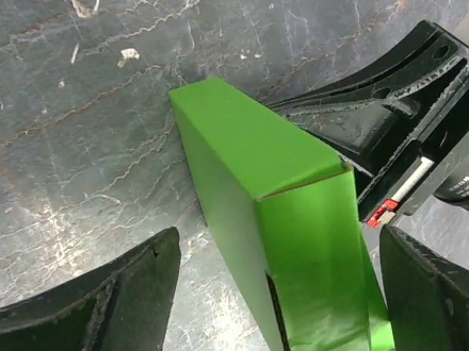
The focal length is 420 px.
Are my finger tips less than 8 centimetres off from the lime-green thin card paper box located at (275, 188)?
Yes.

